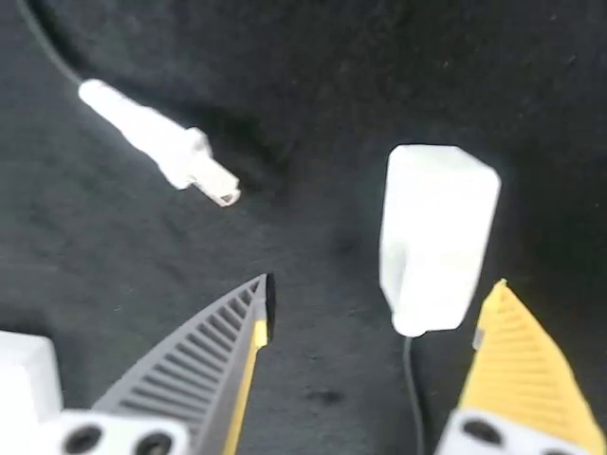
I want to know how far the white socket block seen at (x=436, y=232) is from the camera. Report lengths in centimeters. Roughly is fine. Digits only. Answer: 11
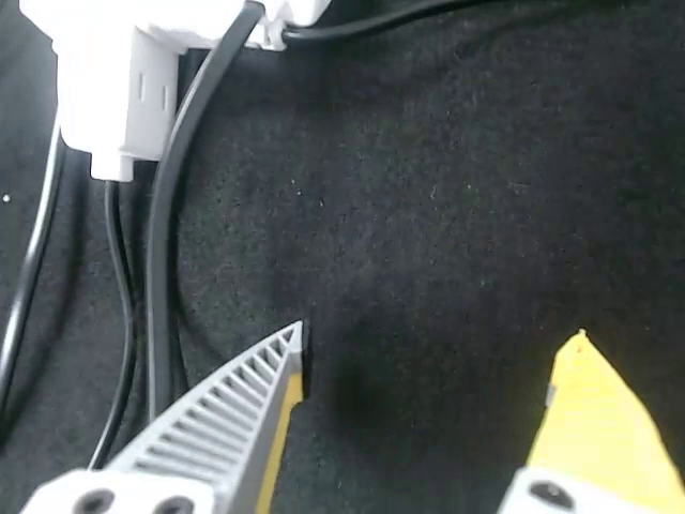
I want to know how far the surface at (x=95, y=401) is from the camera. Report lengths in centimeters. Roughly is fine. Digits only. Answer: 15
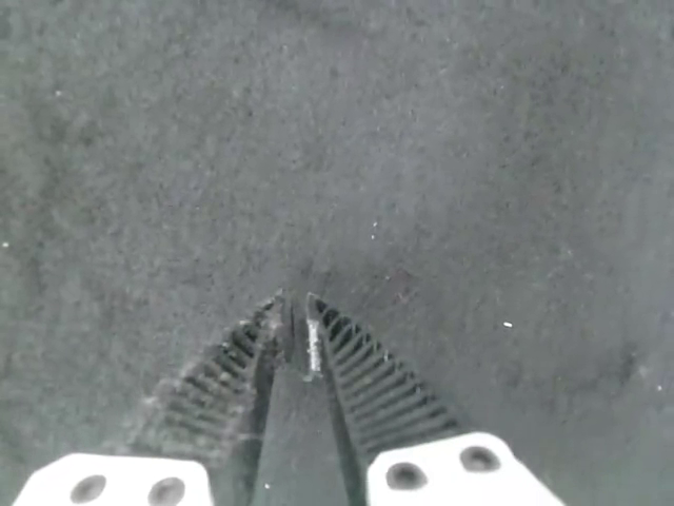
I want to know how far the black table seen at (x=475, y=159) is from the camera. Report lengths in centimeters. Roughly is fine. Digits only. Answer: 14
